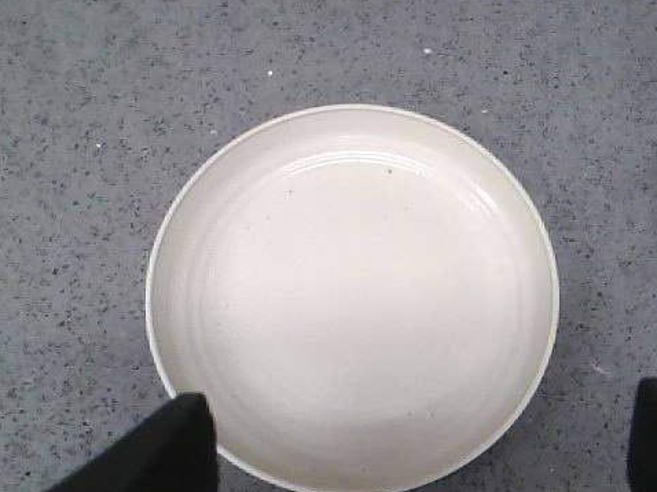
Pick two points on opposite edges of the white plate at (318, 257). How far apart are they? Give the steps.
Actual span ~ 19.7 cm
Opposite edges: (224, 148), (484, 450)
Apparent span = sqrt((484 - 224)**2 + (450 - 148)**2) = 399 px
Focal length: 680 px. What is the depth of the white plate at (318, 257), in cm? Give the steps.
Distance from the camera = focal length * actual span / apparent span = 680 * 19.7 / 399 = 33.6 cm
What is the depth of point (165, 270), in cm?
32.8
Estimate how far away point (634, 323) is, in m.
0.365
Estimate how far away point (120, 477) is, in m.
0.086
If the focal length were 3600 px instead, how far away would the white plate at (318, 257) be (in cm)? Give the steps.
Distance from the camera = focal length * actual span / apparent span = 3600 * 19.7 / 399 = 177.7 cm
